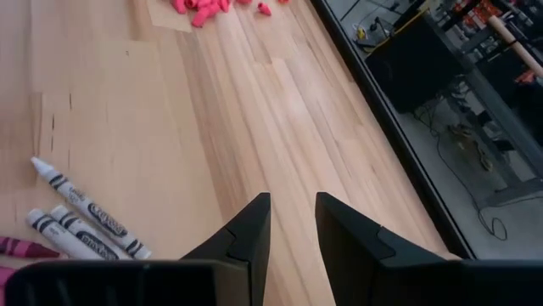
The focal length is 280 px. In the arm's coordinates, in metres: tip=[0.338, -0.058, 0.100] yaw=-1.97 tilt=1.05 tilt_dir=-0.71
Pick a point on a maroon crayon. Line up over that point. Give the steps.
Maroon crayon: pixel (15, 247)
Spot straight below the gripper: (209, 263)
Gap right in the image ≈ -0.105 m
Gap up in the image ≈ -0.006 m, after correcting for the viewing angle (in raw pixels, the point is above the landing spot)
Image right, in the arm's axes = (cos(yaw), sin(yaw)) = (cos(-1.97), sin(-1.97)) = (-0.389, -0.921)
Image up, in the arm's axes = (-sin(yaw), cos(yaw)) = (0.921, -0.389)
Move = gap right × image right + gap up × image up = -0.105 × (-0.389, -0.921) + (-0.006) × (0.921, -0.389) = (0.035, 0.099) m
Goal = tip + move = (0.338, -0.058) + (0.035, 0.099) = (0.373, 0.041) m
Length of the move = √(0.035² + 0.099²) = 0.105 m
Lined up before moving (within 0.02 m)? 0.105 ≥ 0.02, so no
